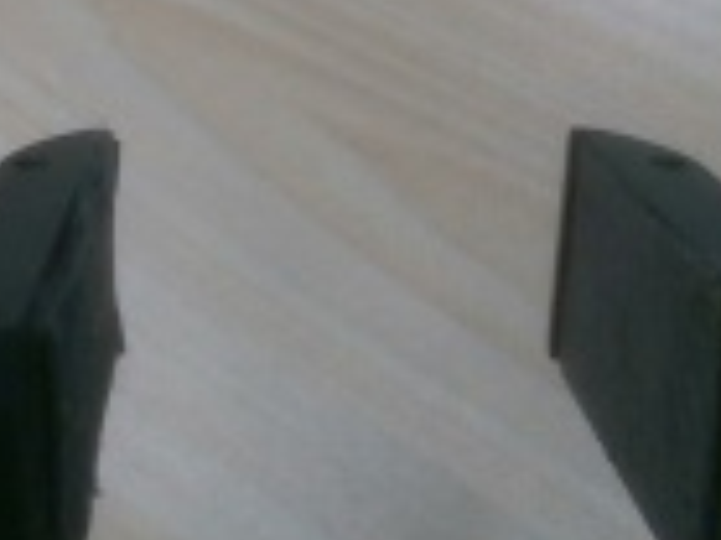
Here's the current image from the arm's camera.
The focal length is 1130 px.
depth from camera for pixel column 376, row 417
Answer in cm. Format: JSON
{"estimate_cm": 14.7}
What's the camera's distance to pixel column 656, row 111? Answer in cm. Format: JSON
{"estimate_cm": 17.2}
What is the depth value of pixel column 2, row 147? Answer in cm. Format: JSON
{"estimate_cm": 16.2}
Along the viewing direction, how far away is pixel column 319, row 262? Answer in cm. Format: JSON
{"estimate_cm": 15.7}
